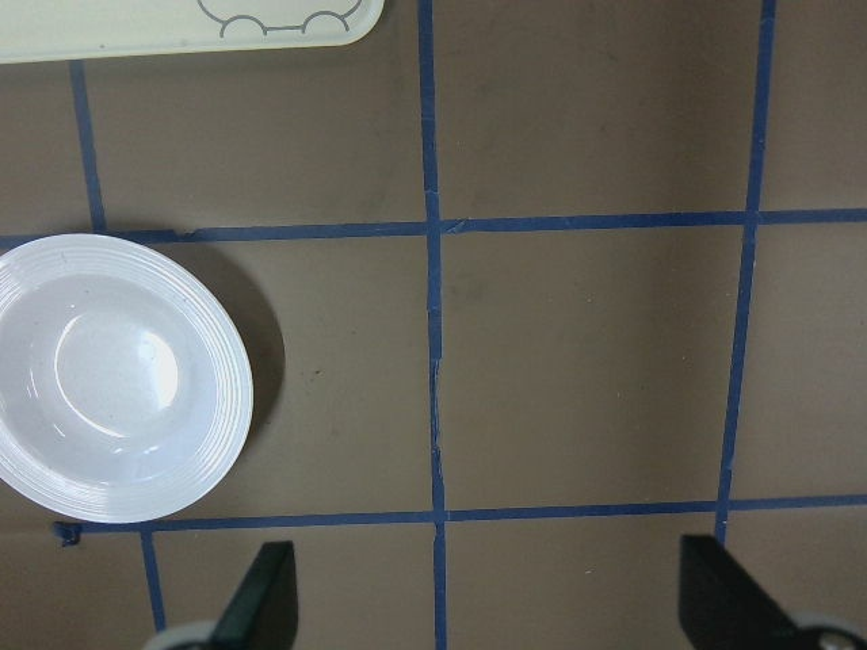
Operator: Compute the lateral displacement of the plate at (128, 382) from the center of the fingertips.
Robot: Probably 250mm to the left.
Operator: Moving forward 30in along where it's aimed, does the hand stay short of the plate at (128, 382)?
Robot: No
